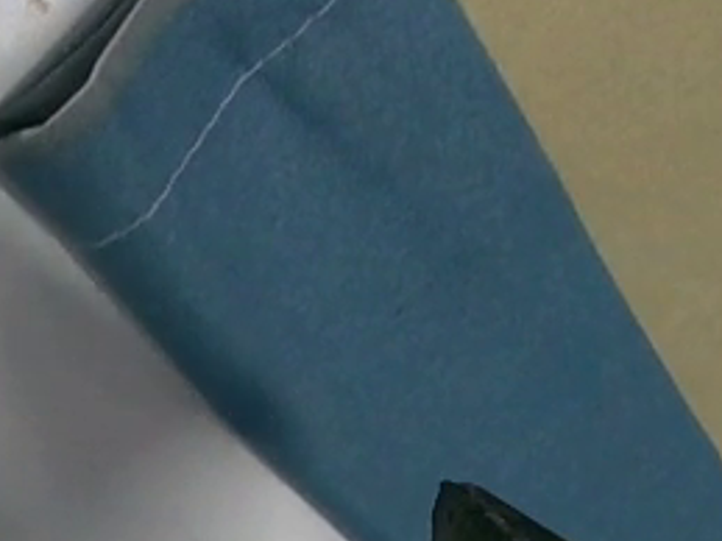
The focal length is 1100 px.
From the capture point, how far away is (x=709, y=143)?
0.207 metres

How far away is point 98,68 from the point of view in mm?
148

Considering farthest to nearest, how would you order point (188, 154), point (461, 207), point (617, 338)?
point (617, 338), point (461, 207), point (188, 154)

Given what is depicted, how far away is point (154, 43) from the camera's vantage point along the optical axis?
151mm

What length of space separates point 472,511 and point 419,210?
65 millimetres

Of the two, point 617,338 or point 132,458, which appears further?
point 617,338

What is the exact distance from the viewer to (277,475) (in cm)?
19.1

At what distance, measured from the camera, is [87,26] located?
0.146 metres

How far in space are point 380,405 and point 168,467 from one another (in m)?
0.039

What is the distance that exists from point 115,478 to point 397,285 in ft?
0.185

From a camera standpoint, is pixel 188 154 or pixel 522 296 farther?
pixel 522 296

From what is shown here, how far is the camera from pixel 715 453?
0.794 feet

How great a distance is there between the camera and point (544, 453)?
21.9cm

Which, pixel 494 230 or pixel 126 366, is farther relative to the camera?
pixel 494 230

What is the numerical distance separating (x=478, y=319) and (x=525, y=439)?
0.103 feet

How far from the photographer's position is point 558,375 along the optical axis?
0.212 meters

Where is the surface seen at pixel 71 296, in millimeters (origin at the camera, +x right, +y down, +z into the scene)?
(-43, 4, 159)

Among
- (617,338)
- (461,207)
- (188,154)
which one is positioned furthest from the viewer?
(617,338)

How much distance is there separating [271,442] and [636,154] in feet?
0.259

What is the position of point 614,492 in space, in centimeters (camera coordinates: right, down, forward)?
(5.1, 4.6, 23.3)

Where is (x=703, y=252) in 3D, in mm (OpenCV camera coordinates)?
(62, -3, 217)

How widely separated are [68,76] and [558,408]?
0.116m

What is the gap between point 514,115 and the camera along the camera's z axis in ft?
0.604
